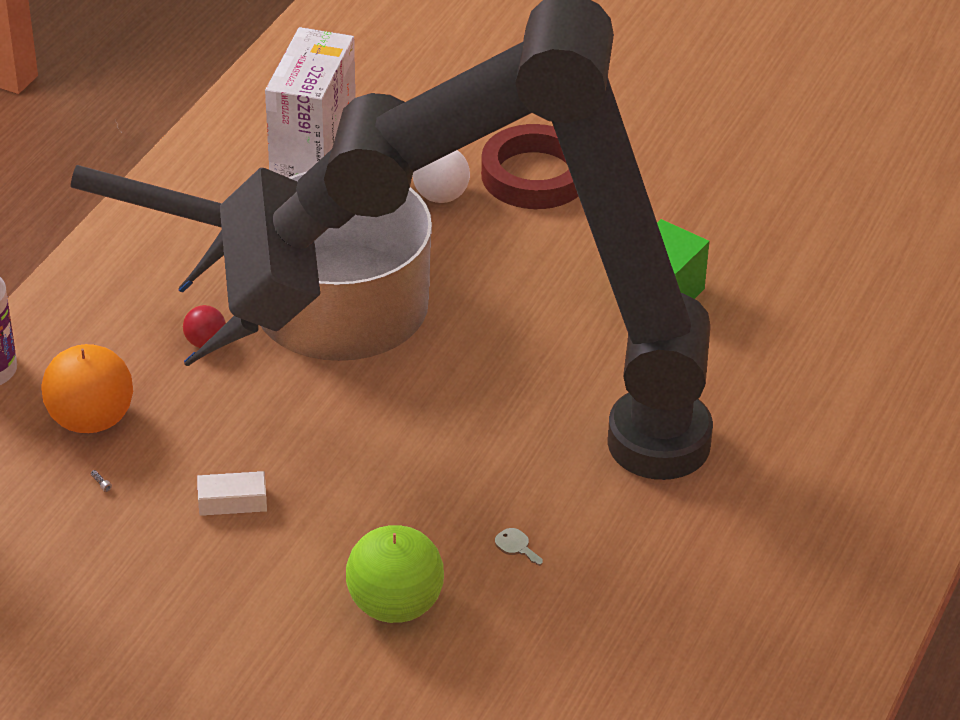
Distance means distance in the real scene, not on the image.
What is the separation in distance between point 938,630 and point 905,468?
709 millimetres

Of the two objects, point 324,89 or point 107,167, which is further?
point 107,167

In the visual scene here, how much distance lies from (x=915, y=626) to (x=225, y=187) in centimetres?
83.9

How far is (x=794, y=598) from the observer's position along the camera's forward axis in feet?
6.788

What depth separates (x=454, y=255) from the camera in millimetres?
2391

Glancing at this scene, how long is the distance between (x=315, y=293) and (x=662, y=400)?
31.1cm

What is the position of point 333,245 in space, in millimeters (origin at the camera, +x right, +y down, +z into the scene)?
(-142, -111, 2393)

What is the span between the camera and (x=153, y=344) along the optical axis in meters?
2.290

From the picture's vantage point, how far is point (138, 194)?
7.475 ft

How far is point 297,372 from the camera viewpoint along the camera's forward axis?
2.265 metres

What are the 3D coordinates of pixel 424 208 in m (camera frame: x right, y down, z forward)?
(-0.052, -0.141, 2.293)

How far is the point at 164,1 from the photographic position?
3.756 m

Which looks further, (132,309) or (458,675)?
(132,309)

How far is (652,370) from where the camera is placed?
208.9 centimetres

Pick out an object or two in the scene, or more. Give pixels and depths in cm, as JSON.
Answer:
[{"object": "block", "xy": [232, 493], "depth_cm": 211.9}]

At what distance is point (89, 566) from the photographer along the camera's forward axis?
208.3cm

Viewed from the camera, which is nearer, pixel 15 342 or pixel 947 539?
pixel 947 539

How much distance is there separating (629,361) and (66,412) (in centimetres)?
49.5
